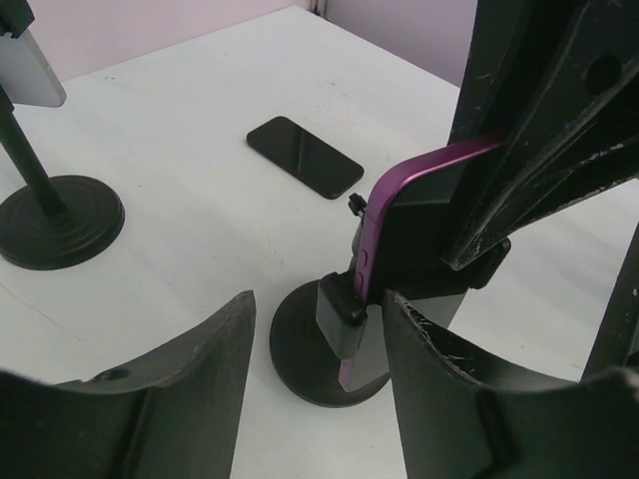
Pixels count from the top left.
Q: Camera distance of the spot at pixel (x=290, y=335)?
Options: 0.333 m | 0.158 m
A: 0.333 m
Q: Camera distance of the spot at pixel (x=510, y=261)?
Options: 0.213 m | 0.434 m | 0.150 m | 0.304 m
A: 0.434 m
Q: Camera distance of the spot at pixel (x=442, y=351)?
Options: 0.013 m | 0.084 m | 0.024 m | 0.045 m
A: 0.084 m
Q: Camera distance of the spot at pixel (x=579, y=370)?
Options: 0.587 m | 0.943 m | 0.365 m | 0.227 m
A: 0.365 m
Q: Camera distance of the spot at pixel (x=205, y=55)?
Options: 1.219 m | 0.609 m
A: 0.609 m
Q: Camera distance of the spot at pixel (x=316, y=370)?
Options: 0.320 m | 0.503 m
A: 0.320 m
